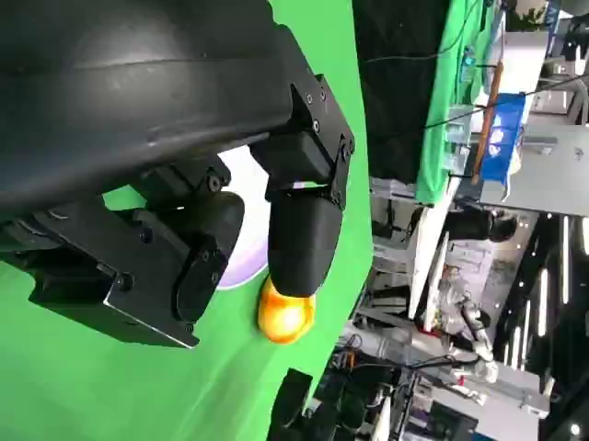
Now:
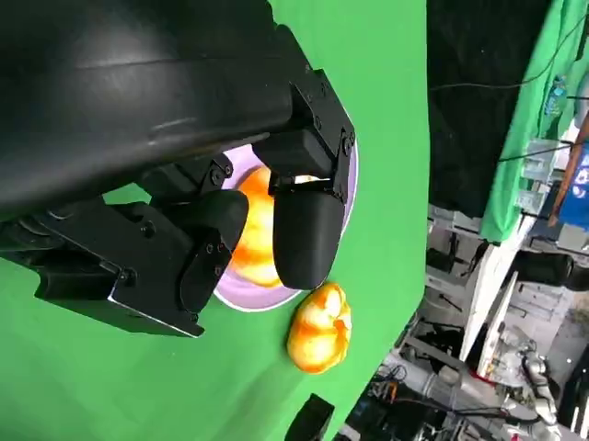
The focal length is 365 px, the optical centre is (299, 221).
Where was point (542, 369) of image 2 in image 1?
[478, 315]
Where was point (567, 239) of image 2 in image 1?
[488, 194]
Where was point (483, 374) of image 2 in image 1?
[429, 328]
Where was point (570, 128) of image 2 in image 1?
[480, 94]
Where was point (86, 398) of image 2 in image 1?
[69, 398]
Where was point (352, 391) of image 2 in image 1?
[319, 359]
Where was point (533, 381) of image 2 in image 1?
[471, 327]
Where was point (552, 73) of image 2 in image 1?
[462, 43]
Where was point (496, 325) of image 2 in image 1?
[436, 283]
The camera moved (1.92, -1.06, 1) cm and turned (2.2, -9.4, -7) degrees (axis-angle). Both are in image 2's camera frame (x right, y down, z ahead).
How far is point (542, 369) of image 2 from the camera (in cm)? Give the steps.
Same point in image 1: (478, 315)
Lens distortion: small
Without the rotation = (478, 315) rotated by (-2.2, 9.4, 7) degrees = (547, 368)
Parallax in x = 547 - 542 = 5 px, too small to triangulate
Depth by eye ~ 241.8 cm
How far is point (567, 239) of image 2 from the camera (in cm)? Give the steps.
Same point in image 1: (488, 194)
Lens distortion: small
Without the rotation = (488, 194) rotated by (-2.2, 9.4, 7) degrees = (573, 236)
Parallax in x = 573 - 567 = 6 px, too small to triangulate
Depth by eye ~ 121.8 cm
